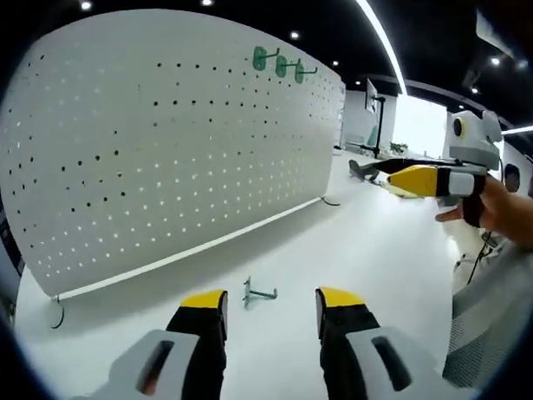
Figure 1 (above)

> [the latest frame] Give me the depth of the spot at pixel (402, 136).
426.4 centimeters
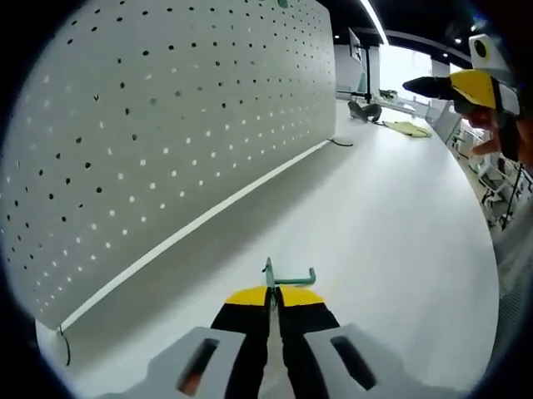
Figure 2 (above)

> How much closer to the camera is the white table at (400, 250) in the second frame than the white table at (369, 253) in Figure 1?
15.8 centimeters
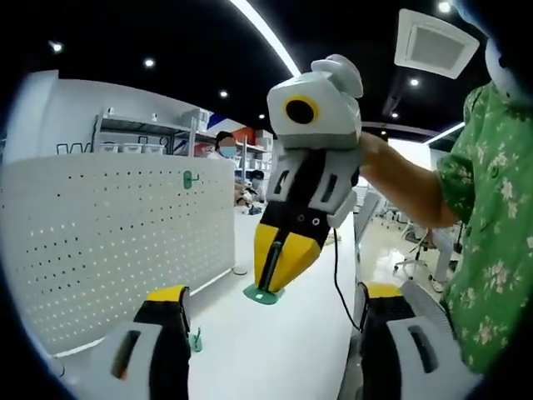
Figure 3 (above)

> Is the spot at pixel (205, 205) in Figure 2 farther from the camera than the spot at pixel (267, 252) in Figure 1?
no
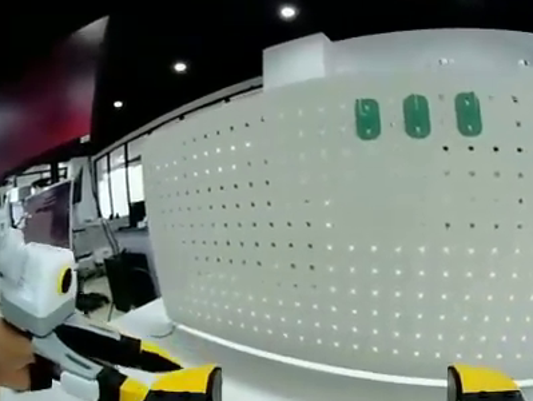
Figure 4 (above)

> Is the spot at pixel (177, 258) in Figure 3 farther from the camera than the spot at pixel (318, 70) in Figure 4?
no
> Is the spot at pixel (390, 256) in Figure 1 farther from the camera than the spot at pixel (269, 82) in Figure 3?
no
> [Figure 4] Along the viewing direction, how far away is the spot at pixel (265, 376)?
33.7 centimeters
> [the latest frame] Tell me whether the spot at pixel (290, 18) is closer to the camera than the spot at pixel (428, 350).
no
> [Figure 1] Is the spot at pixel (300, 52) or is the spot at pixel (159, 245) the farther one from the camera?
the spot at pixel (300, 52)
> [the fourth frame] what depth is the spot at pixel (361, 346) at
29.6 centimeters
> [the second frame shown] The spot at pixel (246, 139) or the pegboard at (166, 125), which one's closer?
the pegboard at (166, 125)
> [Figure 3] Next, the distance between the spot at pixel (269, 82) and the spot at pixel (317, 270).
343.0 centimeters
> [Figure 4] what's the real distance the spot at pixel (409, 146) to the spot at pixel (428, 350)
23.1 centimeters
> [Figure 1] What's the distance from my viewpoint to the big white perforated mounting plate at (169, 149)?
20.2 centimeters
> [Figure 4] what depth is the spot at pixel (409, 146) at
24.9 centimeters
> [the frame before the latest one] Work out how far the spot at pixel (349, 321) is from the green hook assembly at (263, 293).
36.5 centimeters
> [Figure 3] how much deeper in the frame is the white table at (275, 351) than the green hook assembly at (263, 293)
14.3 centimeters
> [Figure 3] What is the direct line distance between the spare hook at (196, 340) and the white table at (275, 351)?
16.0 centimeters
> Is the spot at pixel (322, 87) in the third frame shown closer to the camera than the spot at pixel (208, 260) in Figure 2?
yes
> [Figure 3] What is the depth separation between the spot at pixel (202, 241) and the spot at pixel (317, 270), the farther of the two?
14.7 centimeters
